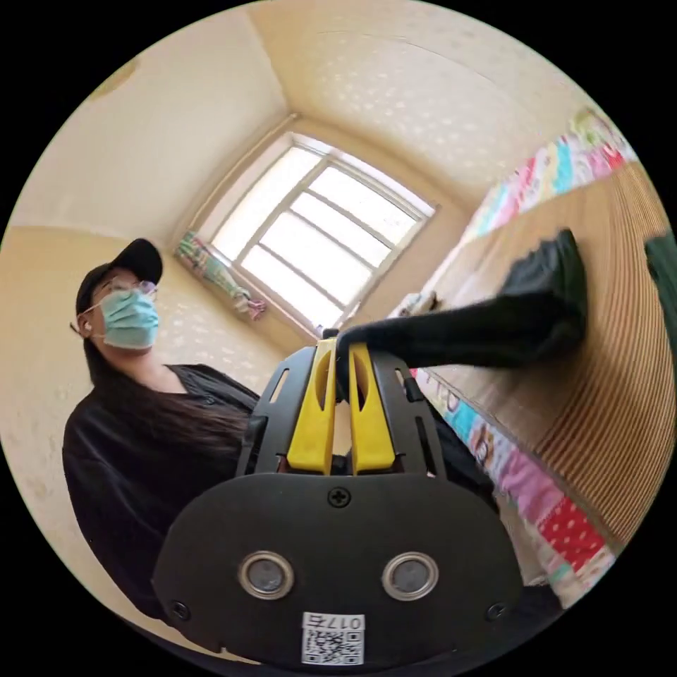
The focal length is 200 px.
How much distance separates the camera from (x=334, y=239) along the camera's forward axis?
1857 millimetres

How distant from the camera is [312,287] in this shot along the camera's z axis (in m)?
1.954

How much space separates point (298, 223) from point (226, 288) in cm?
101.4

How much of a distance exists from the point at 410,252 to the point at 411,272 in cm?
19.5

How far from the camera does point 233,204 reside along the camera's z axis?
1798 millimetres

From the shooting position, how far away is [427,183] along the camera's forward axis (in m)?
1.489

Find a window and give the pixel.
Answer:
(317,240)

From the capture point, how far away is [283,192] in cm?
179.2

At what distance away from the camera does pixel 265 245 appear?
6.320 feet

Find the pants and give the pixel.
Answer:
(537, 310)

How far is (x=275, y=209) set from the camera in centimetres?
183.7

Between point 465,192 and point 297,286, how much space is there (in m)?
1.916

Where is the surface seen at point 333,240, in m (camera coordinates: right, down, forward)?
(-0.037, -1.060, 1.858)

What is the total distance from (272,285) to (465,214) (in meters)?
2.138

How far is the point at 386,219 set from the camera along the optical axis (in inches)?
70.90

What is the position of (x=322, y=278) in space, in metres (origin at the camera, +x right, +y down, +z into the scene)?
(-0.143, -0.671, 1.939)
